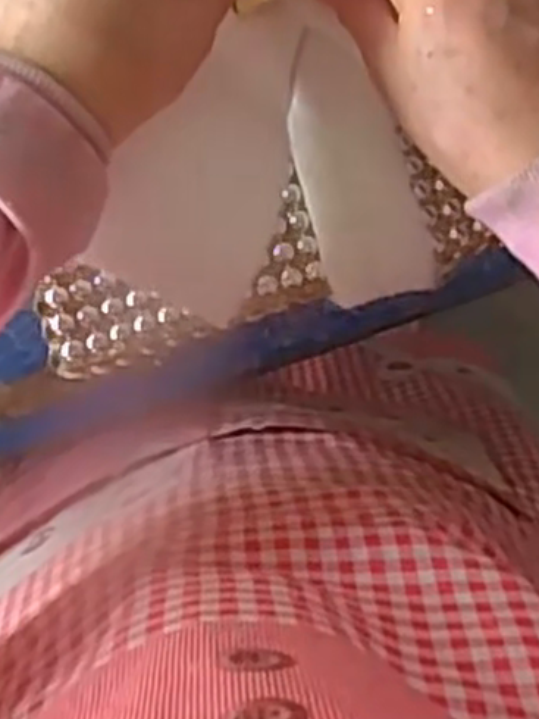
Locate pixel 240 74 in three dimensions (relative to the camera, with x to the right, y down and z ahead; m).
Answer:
(-0.011, -0.105, 0.385)

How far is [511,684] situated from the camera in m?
0.289

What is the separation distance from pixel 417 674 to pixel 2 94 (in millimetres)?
194

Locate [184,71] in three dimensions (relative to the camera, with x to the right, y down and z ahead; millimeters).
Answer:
(-28, -95, 344)

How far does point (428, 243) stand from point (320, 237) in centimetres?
4.2

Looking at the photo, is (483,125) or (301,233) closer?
(483,125)

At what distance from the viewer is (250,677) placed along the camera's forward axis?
23.6cm

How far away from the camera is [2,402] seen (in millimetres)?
678

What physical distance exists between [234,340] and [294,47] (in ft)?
0.915

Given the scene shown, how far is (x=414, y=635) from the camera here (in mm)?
312

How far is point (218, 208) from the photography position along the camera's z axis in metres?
0.373

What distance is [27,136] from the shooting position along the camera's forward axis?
0.989 feet

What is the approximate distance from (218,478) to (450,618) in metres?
0.150

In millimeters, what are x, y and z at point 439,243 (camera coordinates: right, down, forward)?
(66, -45, 414)

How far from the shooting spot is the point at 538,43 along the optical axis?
0.320 m

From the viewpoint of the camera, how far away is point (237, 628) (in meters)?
0.269

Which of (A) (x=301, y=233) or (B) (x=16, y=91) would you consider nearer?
(B) (x=16, y=91)

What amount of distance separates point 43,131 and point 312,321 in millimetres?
387

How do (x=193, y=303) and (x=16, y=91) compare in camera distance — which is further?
(x=193, y=303)

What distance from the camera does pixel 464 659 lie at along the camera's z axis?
300mm
